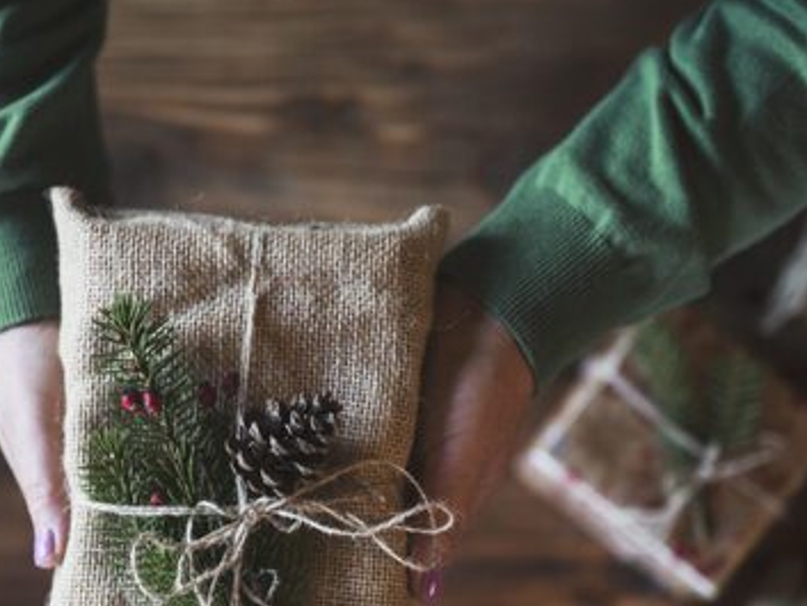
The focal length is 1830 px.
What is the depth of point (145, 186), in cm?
128.5
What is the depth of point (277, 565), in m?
0.886
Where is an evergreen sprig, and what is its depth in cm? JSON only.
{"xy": [179, 474], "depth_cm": 87.3}
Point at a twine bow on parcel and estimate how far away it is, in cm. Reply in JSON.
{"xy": [280, 513], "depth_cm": 87.1}
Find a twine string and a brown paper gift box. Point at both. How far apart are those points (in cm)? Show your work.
Twine string: at (698, 451), depth ≈ 118.2 cm
Brown paper gift box: at (632, 467), depth ≈ 119.6 cm
Difference across the image ≈ 4.2 cm
Depth difference = 119.6 − 118.2 = 1.4 cm
Distance = √(difference across the image² + depth difference²) = √(4.2² + 1.4²) = 4.4 cm
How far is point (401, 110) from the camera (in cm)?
128.8
